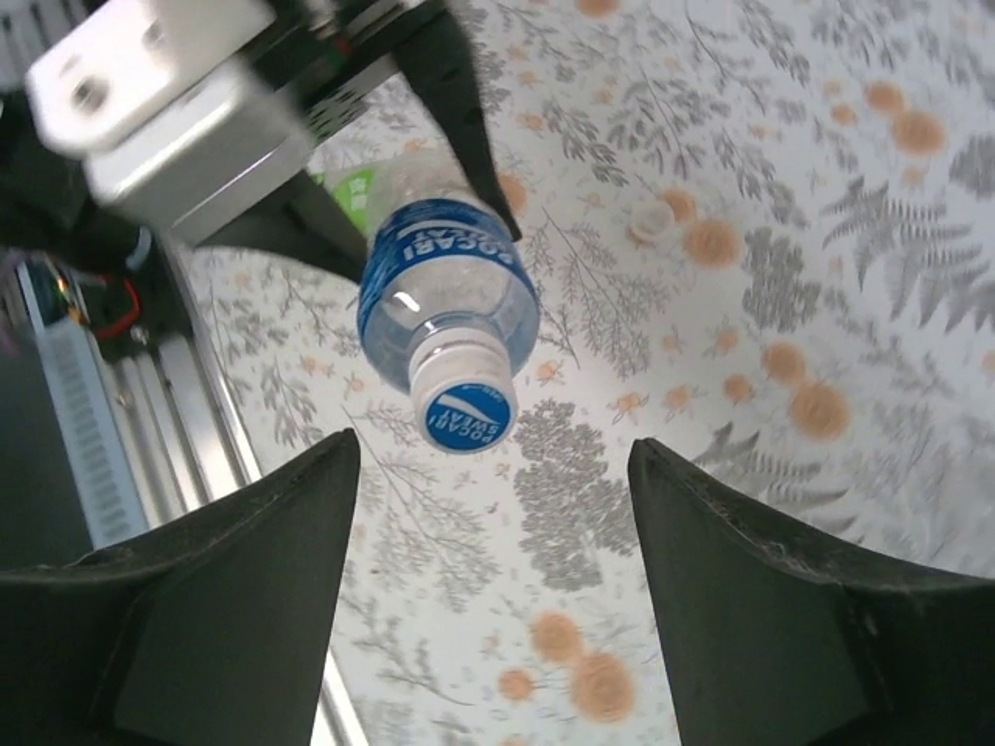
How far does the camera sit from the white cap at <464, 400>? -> ~0.169 metres.
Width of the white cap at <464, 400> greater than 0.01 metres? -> Yes.
